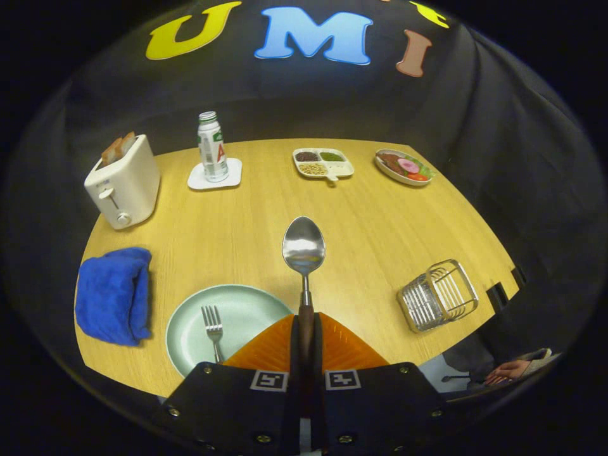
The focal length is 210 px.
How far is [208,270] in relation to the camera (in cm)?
30.6

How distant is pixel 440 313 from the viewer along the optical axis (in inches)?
8.92

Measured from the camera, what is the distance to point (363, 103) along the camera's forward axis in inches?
24.07

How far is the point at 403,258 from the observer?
366 millimetres

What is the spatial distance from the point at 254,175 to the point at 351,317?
1.414ft

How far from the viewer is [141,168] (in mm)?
304

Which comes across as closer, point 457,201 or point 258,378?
point 258,378

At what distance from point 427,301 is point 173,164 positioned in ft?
2.405

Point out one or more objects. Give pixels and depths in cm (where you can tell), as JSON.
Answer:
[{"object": "plate", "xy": [240, 304], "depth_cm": 26.5}, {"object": "fork", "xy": [212, 329], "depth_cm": 23.1}, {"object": "spoon", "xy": [304, 253]}, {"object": "wire holder", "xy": [438, 296]}]

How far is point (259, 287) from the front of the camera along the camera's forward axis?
0.984ft

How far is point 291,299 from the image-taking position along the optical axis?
292 mm

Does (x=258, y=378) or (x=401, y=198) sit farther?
(x=401, y=198)

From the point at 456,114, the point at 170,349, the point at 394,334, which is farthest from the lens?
the point at 456,114

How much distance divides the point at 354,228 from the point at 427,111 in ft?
2.576

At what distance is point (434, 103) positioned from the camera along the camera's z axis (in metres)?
0.607

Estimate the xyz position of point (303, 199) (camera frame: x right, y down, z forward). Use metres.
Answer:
(-0.001, -0.074, 0.459)

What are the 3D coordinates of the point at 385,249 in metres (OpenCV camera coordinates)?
(0.157, 0.046, 0.379)

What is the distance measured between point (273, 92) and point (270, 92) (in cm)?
1.0
